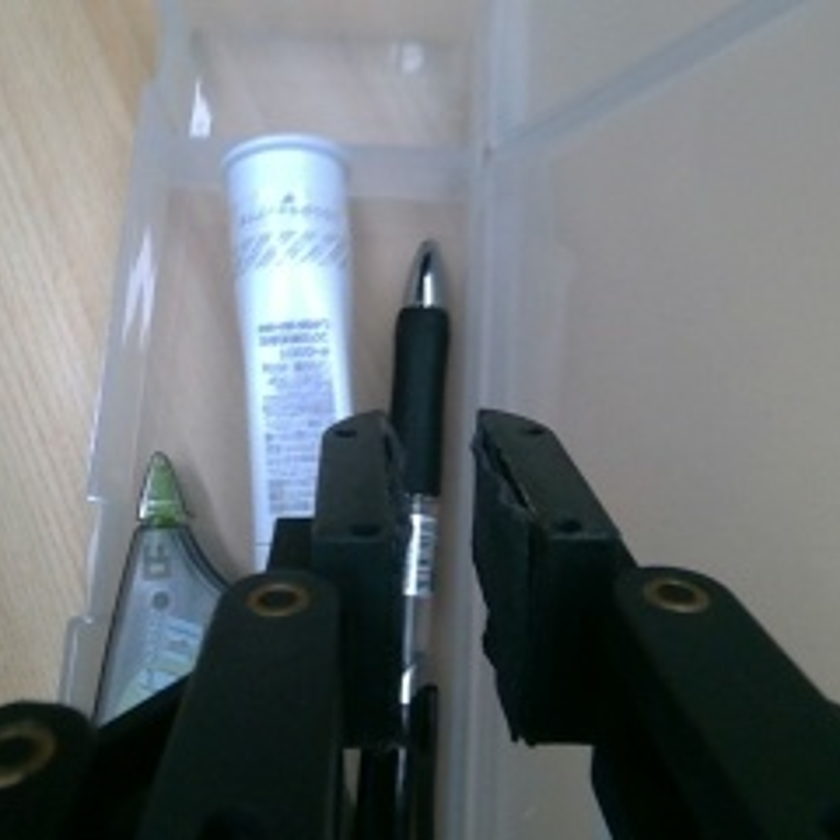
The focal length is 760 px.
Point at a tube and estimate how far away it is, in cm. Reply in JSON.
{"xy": [288, 330], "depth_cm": 13.7}
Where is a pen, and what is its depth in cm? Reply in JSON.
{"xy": [421, 376], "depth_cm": 14.9}
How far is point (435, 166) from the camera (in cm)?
17.2
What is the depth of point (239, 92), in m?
0.175
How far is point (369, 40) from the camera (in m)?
0.178
